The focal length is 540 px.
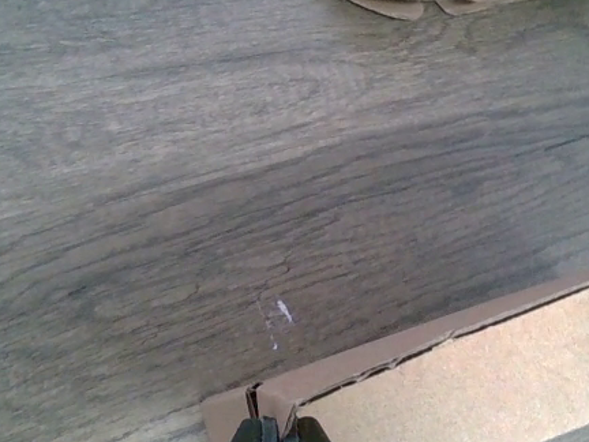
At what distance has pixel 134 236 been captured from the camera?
0.816 ft

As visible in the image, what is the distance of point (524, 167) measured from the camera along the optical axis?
314mm

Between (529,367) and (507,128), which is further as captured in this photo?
(507,128)

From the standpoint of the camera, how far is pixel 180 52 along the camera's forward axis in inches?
11.56

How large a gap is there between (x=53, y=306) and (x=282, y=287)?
0.104m

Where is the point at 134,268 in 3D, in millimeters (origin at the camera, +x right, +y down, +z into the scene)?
(-74, 22, 243)

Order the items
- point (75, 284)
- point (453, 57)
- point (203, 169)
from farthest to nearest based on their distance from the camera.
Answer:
point (453, 57) > point (203, 169) > point (75, 284)

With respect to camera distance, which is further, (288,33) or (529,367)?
(288,33)

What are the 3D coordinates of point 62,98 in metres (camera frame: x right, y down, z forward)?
(-0.117, -0.061, 0.268)

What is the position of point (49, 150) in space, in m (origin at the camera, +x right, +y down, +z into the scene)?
(-0.118, -0.034, 0.256)

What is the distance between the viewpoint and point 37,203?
0.802 ft

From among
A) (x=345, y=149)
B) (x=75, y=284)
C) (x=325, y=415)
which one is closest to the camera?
(x=325, y=415)

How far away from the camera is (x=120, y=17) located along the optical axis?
0.294 meters

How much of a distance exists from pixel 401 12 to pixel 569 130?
0.125m

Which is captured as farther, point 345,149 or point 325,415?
point 345,149

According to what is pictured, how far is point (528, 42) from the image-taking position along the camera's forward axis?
0.354 metres

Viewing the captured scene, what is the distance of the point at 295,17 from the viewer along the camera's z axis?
321mm

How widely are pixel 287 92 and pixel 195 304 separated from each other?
129 millimetres

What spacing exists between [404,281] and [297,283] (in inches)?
2.17

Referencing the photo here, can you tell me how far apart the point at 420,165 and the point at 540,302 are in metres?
0.186

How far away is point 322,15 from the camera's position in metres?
0.325

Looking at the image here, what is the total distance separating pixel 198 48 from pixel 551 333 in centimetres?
24.1

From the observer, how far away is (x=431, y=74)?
326mm
